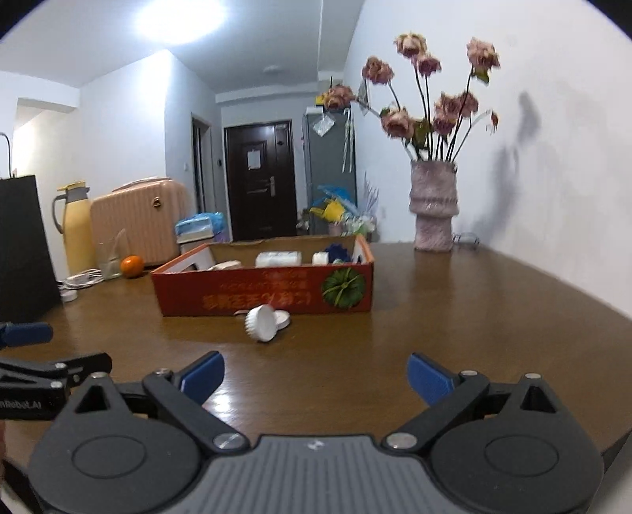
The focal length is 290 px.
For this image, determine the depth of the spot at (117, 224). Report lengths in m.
0.669
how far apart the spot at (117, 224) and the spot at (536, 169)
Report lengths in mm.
1081
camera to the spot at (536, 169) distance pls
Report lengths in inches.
19.7
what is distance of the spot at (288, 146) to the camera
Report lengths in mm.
4544
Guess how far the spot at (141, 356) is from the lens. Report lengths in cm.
30.3
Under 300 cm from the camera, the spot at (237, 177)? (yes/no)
no
